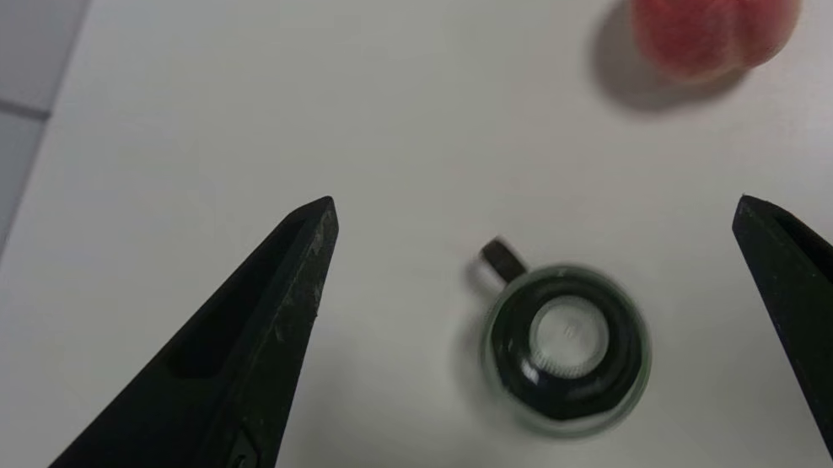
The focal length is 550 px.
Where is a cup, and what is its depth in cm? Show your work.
Pixel: (566, 346)
Endpoints: (566, 264), (566, 437)
Size in pixels = 437 − 264 = 173 px
Real size ≈ 8.0 cm
Depth = focal length × real size / size in pixels = 550 × 8.0 / 173 = 25.4 cm
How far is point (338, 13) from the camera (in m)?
0.331
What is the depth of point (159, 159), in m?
0.352
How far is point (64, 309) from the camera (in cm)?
36.1
